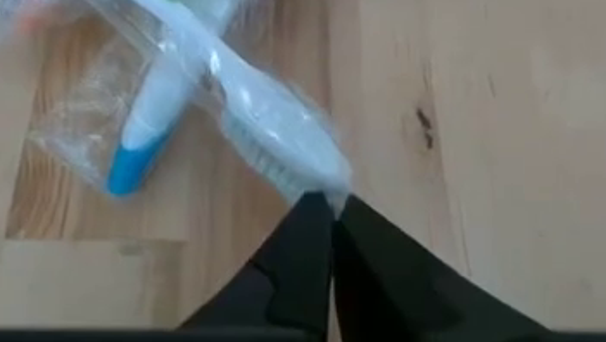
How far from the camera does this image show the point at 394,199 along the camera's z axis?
13.5 centimetres

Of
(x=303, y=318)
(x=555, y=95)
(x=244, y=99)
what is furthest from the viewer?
(x=555, y=95)

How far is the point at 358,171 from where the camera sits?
0.137m

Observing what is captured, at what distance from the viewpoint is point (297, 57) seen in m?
0.148

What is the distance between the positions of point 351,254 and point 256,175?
56mm

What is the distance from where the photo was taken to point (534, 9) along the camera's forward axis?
153 mm

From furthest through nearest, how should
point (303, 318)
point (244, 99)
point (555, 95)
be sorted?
point (555, 95), point (244, 99), point (303, 318)

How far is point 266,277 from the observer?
0.072 meters

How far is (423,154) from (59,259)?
3.54 inches

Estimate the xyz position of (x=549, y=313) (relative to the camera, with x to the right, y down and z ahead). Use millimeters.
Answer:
(53, 30, 127)

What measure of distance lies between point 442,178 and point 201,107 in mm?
61

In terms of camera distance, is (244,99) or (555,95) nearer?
(244,99)

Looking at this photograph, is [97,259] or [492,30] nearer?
[97,259]

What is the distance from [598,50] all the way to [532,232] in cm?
5.5

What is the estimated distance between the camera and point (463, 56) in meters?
0.148

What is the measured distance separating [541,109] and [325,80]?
0.180 ft

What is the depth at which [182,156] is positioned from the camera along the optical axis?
139mm

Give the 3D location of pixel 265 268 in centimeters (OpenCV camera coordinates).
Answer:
(-0.5, 1.2, 7.4)

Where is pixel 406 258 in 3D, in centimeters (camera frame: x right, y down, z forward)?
(1.4, 1.2, 7.8)

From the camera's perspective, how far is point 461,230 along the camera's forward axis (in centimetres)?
13.3

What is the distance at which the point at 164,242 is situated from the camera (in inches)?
5.17
